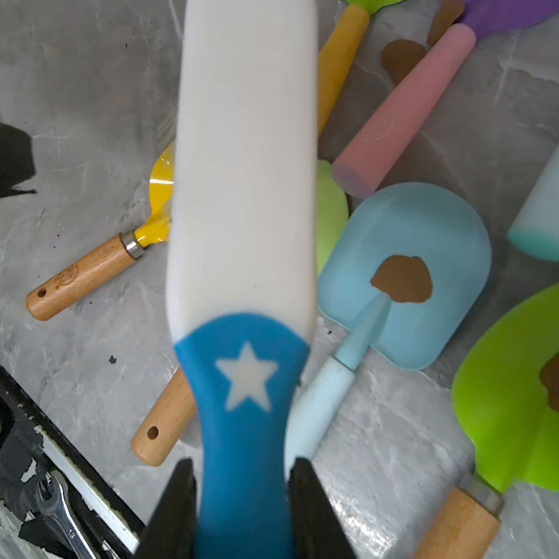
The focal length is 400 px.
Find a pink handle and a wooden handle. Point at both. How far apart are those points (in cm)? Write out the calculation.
Pink handle: pixel (381, 141), depth ≈ 20.4 cm
Wooden handle: pixel (457, 542), depth ≈ 17.7 cm
Difference in the image plane ≈ 17.3 cm
Depth difference = 20.4 - 17.7 = 2.7 cm
Total distance = √(difference in the image plane² + depth difference²) = √(17.3² + 2.7²) = 17.5 cm
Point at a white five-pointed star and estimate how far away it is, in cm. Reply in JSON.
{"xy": [249, 372], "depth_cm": 8.0}
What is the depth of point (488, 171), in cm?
21.4
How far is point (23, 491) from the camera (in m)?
0.298
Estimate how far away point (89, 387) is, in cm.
29.1
